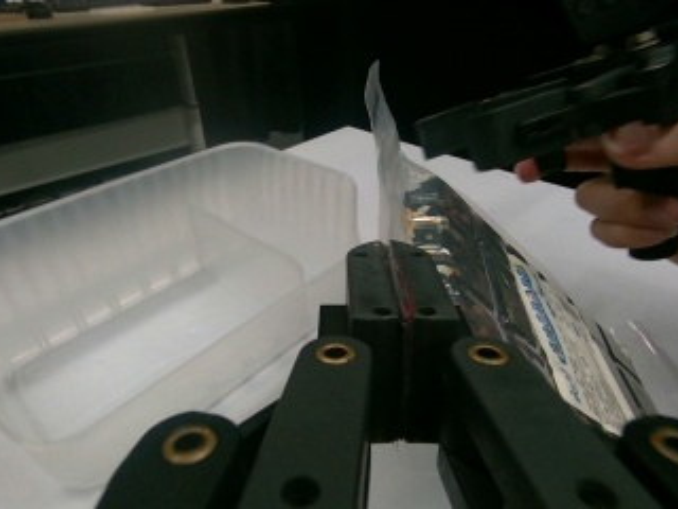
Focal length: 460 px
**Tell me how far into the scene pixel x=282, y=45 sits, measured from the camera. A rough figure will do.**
76 in

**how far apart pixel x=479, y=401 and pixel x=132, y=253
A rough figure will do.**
13 in

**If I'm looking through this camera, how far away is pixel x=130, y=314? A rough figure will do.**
13 in

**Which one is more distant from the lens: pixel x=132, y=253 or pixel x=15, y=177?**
Pixel x=15, y=177

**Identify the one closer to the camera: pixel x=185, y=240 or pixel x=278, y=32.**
Pixel x=185, y=240

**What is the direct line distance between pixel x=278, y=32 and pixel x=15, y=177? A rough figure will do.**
44 in

